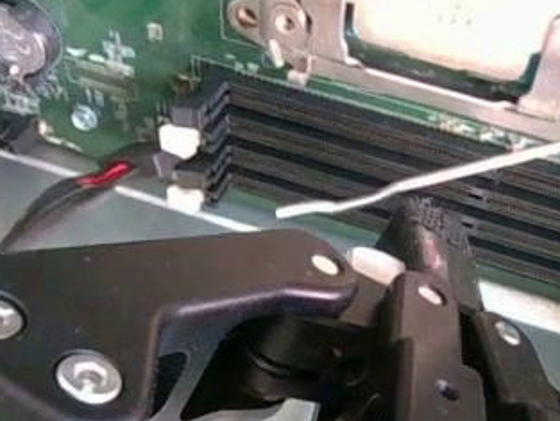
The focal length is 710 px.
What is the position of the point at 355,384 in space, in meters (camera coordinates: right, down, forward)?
(0.012, 0.028, 0.113)

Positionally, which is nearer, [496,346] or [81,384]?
[81,384]

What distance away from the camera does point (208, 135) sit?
186mm

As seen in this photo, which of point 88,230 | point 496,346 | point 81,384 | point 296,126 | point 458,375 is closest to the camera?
point 81,384

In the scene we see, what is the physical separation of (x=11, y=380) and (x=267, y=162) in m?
0.133

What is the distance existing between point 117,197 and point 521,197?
0.121 m

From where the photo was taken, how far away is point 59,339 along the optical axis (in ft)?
0.256

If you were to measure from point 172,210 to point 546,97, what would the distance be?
0.383 ft

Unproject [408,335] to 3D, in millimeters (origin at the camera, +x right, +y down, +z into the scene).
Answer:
(19, 19, 104)

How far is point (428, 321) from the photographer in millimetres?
111

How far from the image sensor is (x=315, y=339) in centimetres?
11.1

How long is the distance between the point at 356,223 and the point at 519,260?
48 millimetres

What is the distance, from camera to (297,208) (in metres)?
0.207

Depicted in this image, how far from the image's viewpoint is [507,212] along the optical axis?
0.583ft

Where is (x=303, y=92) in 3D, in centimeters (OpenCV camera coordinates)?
(0.6, -2.9, 18.3)

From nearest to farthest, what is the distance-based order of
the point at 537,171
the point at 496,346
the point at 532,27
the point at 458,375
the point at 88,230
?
the point at 458,375 → the point at 496,346 → the point at 532,27 → the point at 537,171 → the point at 88,230

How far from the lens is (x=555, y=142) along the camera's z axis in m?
0.162

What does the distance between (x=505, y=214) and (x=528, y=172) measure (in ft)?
0.048

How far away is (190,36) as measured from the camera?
18.7 centimetres

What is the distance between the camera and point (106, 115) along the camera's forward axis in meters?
0.218

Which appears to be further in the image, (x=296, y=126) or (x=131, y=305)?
(x=296, y=126)

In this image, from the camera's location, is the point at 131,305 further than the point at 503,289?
No
